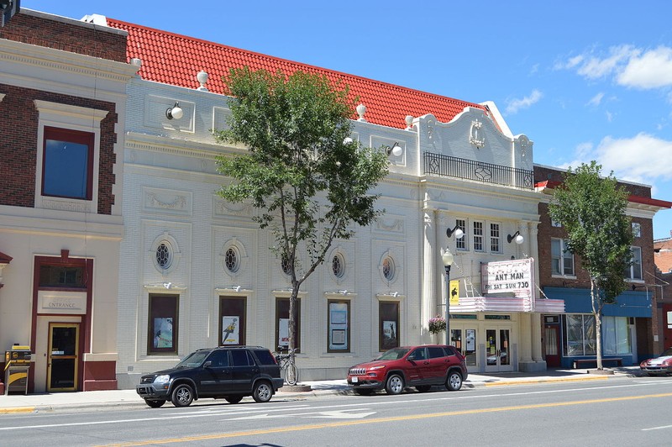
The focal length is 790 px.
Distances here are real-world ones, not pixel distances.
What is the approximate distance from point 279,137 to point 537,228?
16.7m

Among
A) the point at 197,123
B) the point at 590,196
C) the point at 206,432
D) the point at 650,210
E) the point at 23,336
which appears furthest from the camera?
the point at 650,210

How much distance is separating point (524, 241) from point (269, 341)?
14559 mm

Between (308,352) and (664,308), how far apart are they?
25566 millimetres

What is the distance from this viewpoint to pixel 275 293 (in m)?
29.0

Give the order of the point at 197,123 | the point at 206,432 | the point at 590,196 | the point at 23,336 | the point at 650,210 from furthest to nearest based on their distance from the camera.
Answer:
the point at 650,210
the point at 590,196
the point at 197,123
the point at 23,336
the point at 206,432

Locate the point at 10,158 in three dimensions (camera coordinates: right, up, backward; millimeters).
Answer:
(-9722, 1944, -23734)

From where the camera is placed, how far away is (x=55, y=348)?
79.4 feet

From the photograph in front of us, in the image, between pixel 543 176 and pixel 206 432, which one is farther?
pixel 543 176

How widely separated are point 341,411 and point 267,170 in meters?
9.82

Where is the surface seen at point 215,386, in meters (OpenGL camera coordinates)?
(-3.14, -4.26, -20.72)

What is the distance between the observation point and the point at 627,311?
4194 centimetres

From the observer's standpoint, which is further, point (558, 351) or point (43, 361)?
point (558, 351)

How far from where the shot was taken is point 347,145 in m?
26.6

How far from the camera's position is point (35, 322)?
23672 millimetres

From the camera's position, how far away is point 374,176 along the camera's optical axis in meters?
26.7

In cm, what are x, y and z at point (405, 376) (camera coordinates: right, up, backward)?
(219, -485, -2516)

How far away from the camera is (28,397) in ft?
71.8

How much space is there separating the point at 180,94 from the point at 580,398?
16260 millimetres

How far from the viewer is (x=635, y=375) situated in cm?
3594

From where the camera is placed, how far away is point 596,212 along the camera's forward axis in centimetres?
3556

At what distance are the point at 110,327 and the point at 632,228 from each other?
2926 cm

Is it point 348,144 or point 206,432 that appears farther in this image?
point 348,144
